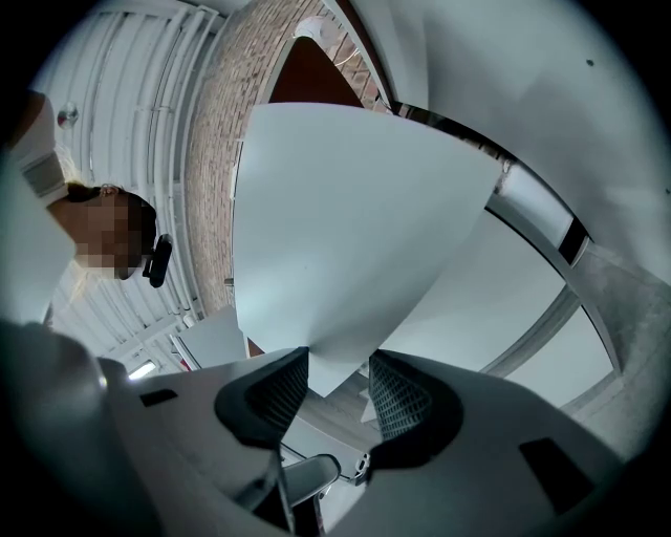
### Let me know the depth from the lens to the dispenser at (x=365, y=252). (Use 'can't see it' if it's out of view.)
can't see it

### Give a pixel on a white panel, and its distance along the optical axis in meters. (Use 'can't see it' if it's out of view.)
(x=346, y=230), 0.070 m

